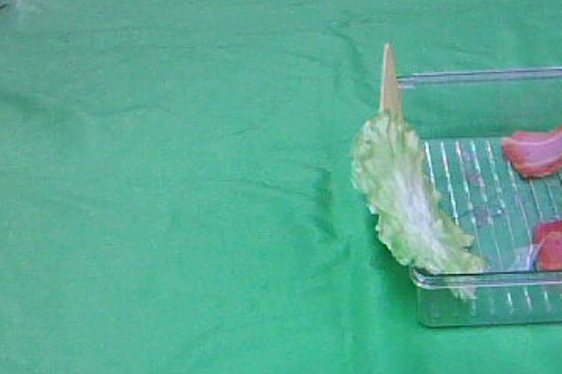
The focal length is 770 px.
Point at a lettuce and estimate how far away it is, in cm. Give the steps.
Pixel: (415, 229)
Opposite edges: (364, 123), (446, 273)
Apparent size = √((446 - 364)² + (273 - 123)²) = 171 px
Real size ≈ 9.6 cm
Depth = focal length × real size / apparent size = 770 × 9.6 / 171 = 43.2 cm
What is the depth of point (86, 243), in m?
0.499
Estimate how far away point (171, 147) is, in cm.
56.2
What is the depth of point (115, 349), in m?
0.442
